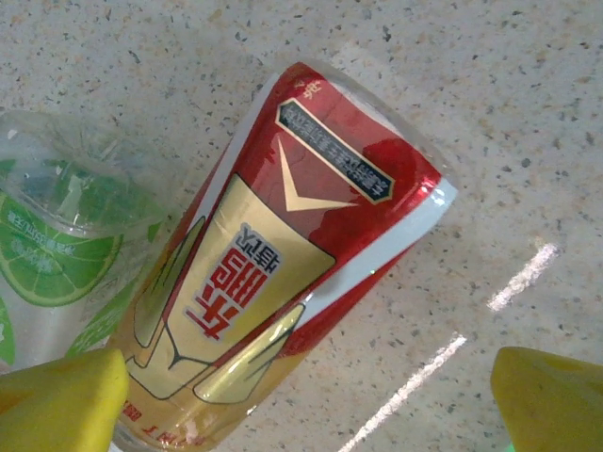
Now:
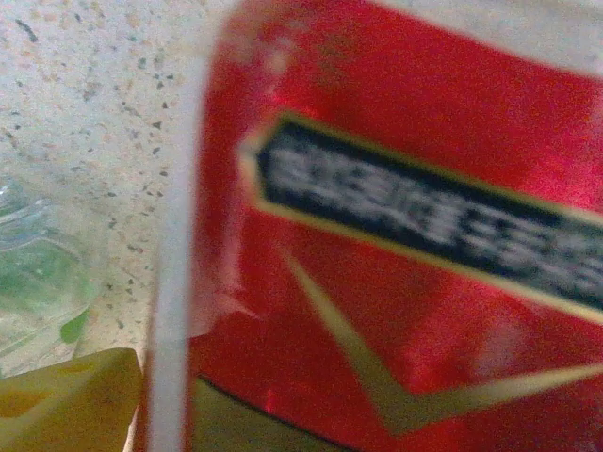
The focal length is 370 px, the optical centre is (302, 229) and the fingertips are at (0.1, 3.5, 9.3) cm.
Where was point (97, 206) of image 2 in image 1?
[167, 163]
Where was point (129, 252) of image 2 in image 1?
[184, 193]
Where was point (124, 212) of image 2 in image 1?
[184, 167]
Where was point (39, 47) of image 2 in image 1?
[140, 66]
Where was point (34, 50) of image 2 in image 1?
[137, 68]
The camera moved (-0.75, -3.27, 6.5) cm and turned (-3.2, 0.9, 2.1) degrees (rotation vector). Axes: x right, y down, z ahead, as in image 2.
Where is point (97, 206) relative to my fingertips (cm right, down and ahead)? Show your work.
In image 1: (167, 163)
Lens distortion: small
With the camera's turn undone = (167, 163) rotated by (3.2, -0.9, -2.1) degrees = (156, 146)
Shift in y = 146 − 206 = -60 px
Pixels from centre = 146 − 229 = -83 px
Depth = (focal length × move down − pixels from centre × move ahead) ÷ shift = (370 × (-3.27) − (-83) × 6.5) ÷ (-60) = (-1209.9 − (-539.5)) ÷ (-60) = -670.4 ÷ (-60) = 11.2 cm
Right of the camera = (x − centre x) × depth ÷ focal length = (97 − 302) × 11.2 ÷ 370 = -6.2 cm
Down from the camera = (y − centre y) × depth ÷ focal length = (206 − 229) × 11.2 ÷ 370 = -0.7 cm
Offset = (right, down, depth) − fingertips = (-6.2, -0.7, 11.2) − (0.1, 3.5, 9.3) = (-6.3, -4.2, 1.9) cm
Is that point where the fingertips would close? no
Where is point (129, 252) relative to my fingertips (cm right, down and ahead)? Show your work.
In image 1: (184, 193)
Lens distortion: small
With the camera's turn undone = (184, 193) rotated by (3.2, -0.9, -2.1) degrees = (175, 176)
Shift in y = 176 − 252 = -76 px
Pixels from centre = 176 − 229 = -53 px
Depth = (focal length × move down − pixels from centre × move ahead) ÷ shift = (370 × (-3.27) − (-53) × 6.5) ÷ (-76) = (-1209.9 − (-344.5)) ÷ (-76) = -865.4 ÷ (-76) = 11.4 cm
Right of the camera = (x − centre x) × depth ÷ focal length = (129 − 302) × 11.4 ÷ 370 = -5.3 cm
Down from the camera = (y − centre y) × depth ÷ focal length = (252 − 229) × 11.4 ÷ 370 = 0.7 cm
Offset = (right, down, depth) − fingertips = (-5.3, 0.7, 11.4) − (0.1, 3.5, 9.3) = (-5.4, -2.8, 2.1) cm
Is that point where the fingertips would close? no
